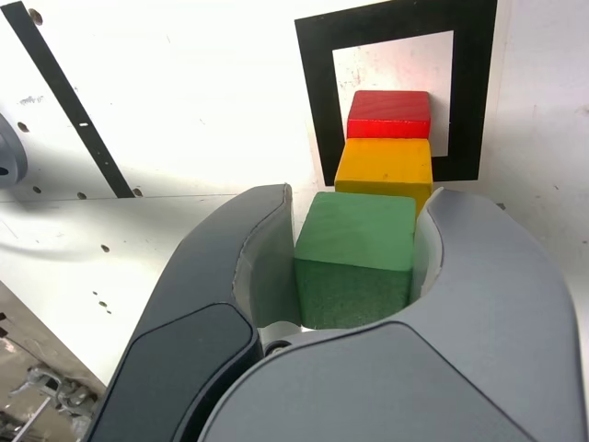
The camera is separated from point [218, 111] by 23.9 cm.
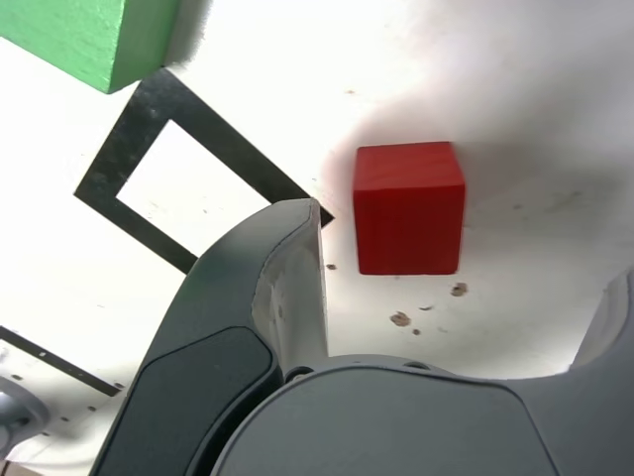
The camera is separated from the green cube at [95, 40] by 12.1 cm.
